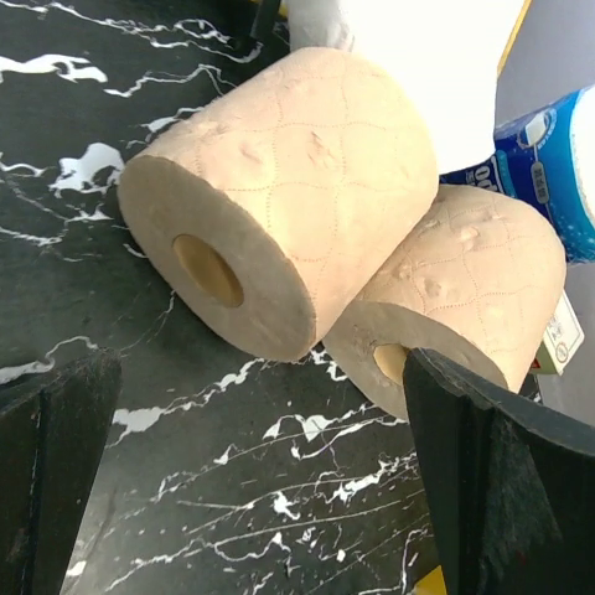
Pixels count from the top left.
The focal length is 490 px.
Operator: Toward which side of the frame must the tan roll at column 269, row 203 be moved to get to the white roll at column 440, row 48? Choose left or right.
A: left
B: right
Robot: B
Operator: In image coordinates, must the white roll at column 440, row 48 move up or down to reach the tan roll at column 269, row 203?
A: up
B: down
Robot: B
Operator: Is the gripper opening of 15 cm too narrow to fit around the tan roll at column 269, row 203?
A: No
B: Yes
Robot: A
